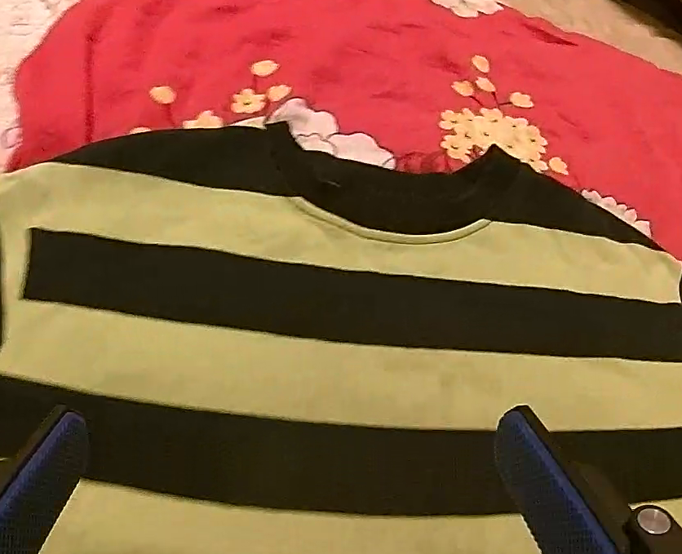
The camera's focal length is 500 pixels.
What distance is the red floral blanket @ (371,50) from the camera at? I need it in inches. No need to be exact.
Somewhere near 14 inches.
Which is the more distant of the spot at pixel (638,225) and the spot at pixel (414,381)?
The spot at pixel (638,225).
The green-and-black striped sweater @ (305,343) or the spot at pixel (201,425): which one is nearer the camera?
The closer one is the spot at pixel (201,425).
Compute the depth of the spot at pixel (437,116) in camera coordinates. I need it in inches. No need to be exact.
The depth is 14 inches.
which of the spot at pixel (266,346) and the spot at pixel (373,135) does the camera see from farther away
I'd go with the spot at pixel (373,135).
